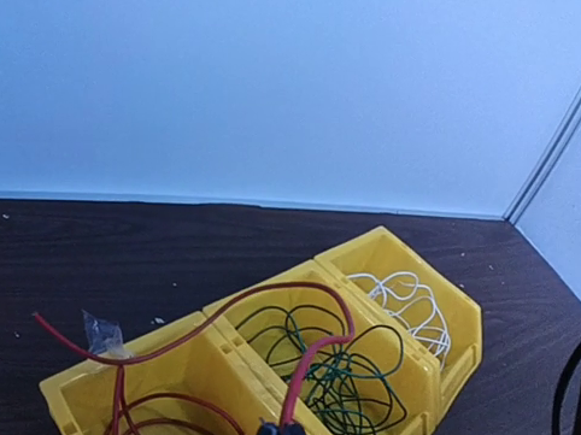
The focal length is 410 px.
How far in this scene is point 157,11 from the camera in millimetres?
362

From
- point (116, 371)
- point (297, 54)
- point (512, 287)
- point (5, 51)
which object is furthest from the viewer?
point (512, 287)

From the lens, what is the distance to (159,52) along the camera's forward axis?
39.1 cm

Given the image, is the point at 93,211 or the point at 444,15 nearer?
the point at 93,211

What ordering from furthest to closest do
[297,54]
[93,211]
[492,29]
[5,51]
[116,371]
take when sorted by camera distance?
1. [492,29]
2. [297,54]
3. [93,211]
4. [5,51]
5. [116,371]

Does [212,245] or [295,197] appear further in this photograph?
[295,197]

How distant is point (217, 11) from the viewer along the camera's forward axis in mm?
385

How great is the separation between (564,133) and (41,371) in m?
0.94

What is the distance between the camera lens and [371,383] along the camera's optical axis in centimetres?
31.6

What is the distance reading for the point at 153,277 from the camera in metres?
0.38

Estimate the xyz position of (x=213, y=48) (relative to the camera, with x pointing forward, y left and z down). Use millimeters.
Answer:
(411, 82, -184)

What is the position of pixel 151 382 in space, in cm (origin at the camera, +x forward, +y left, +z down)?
(25.7, 9.7, 11.5)

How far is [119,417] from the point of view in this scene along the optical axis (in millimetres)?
236

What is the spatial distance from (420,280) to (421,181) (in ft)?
0.99

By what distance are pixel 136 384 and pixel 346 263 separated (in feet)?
0.74

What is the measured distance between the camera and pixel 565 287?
2.134ft

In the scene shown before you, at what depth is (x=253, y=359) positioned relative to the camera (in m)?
0.25

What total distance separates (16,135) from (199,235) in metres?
0.24

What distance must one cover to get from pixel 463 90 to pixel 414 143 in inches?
4.60

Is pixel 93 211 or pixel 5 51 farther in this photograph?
pixel 93 211

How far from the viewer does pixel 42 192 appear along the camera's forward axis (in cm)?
43.3

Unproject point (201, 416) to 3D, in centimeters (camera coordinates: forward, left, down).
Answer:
(27.4, 6.6, 14.9)

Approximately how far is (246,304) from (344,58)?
1.085ft
